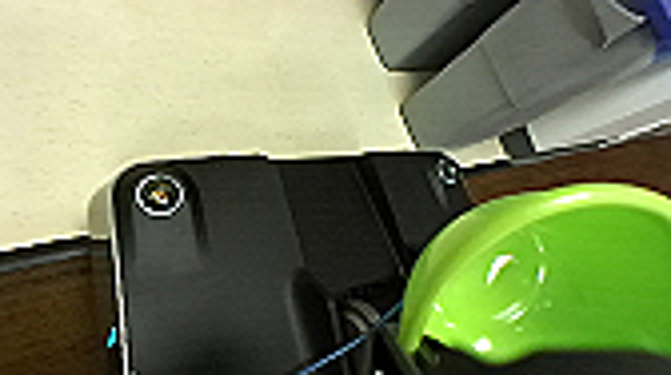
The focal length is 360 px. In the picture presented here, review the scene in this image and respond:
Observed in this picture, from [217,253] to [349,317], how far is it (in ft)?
0.605

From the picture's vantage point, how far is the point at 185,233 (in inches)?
18.00

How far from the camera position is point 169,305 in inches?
16.49

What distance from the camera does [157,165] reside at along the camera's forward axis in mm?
469

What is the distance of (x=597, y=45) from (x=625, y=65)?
72 millimetres

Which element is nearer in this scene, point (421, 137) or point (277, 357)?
point (277, 357)

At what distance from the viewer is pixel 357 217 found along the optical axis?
2.112 ft

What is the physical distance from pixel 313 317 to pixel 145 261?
0.213m

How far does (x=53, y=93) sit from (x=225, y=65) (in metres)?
0.355

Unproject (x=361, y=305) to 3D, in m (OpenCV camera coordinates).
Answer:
(0.032, 0.143, 0.442)

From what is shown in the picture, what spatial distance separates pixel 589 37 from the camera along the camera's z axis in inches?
30.16

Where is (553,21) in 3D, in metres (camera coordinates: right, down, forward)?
(0.482, -0.368, 0.803)

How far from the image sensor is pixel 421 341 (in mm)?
148

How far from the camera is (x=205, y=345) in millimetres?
418

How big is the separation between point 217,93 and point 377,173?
0.455m

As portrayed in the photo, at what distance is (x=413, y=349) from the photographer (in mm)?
145

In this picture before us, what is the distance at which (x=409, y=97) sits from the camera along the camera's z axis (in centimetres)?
108.8

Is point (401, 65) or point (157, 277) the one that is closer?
point (157, 277)

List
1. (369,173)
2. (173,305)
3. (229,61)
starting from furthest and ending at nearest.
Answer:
(229,61) > (369,173) > (173,305)

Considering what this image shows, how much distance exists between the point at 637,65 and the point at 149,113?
1.044 metres

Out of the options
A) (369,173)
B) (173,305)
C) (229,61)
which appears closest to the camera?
(173,305)

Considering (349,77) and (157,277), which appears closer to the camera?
(157,277)

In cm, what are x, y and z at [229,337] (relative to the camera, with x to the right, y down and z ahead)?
(-12.5, 17.7, 43.0)
